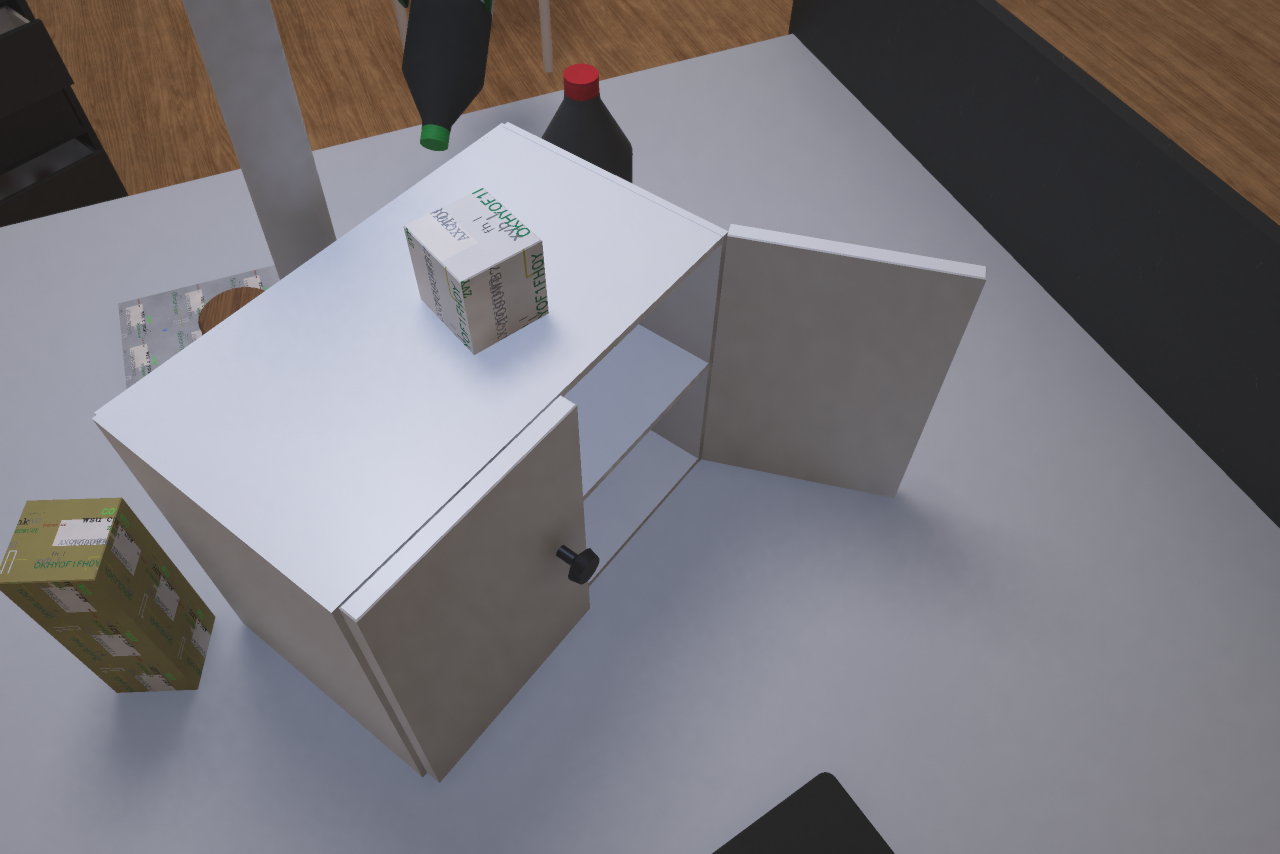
Input: Can you tell me which is farther away, the point at (428,164) or the point at (1157,150)?
Output: The point at (428,164)
Input: Camera distance of the point at (842,450)? Measure in mm.
Output: About 870 millimetres
Input: Pick the farther one: the box seen at (478,269) or the bottle seen at (445,62).
Output: The bottle
Input: Any idea how far the bottle seen at (445,62) is from the point at (353,851)? Measure in mm.
Output: About 751 millimetres
Input: what is distance of the point at (814,246) to the camera
Measure in mm.
Output: About 695 millimetres
Input: Give me the direct distance from the box seen at (478,269) to the point at (1157,150). Measure in mm.
Output: About 681 millimetres
